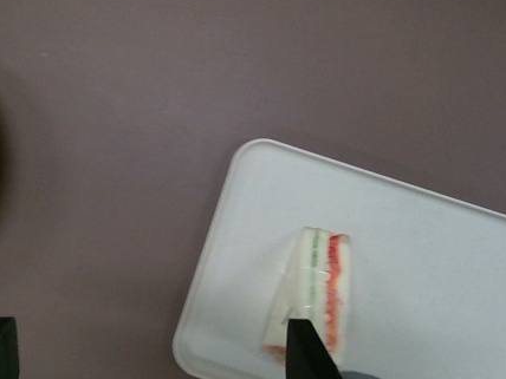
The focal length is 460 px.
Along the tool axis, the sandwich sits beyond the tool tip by three hundred three millimetres.
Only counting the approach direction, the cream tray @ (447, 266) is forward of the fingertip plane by three hundred five millimetres.
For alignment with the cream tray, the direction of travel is right.
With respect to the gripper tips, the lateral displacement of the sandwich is one hundred fifty-one millimetres right.
